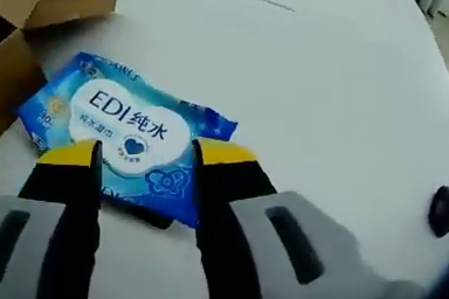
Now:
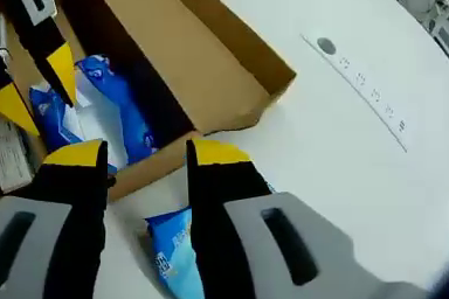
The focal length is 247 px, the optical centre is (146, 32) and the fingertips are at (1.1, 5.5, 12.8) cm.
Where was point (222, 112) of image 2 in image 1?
[47, 21]
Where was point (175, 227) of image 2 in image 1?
[36, 108]
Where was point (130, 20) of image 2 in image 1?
out of view
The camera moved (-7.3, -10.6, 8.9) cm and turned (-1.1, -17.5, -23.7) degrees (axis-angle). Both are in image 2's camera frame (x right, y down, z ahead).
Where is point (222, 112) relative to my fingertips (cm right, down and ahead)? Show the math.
In image 1: (47, 21)
Lens distortion: too large to triangulate
Depth by eye ≈ 18.1 cm
Right of the camera ≈ 6.0 cm
Down from the camera ≈ 6.3 cm
From the fingertips = (right, down, depth) - fingertips = (6.0, 6.3, 18.1) - (1.1, 5.5, 12.8) = (4.9, 0.8, 5.3) cm
If I closed now, would that point be between the fingertips? no
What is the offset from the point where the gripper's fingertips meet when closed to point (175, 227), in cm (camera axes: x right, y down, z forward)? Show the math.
In image 1: (36, 108)
Lens distortion: too large to triangulate
Depth by eye ≈ 13.4 cm
Right of the camera ≈ 2.1 cm
Down from the camera ≈ 13.8 cm
From the fingertips = (right, down, depth) - fingertips = (2.1, 13.8, 13.4) - (1.1, 5.5, 12.8) = (1.0, 8.3, 0.6) cm
If I closed now, would that point be between the fingertips? no
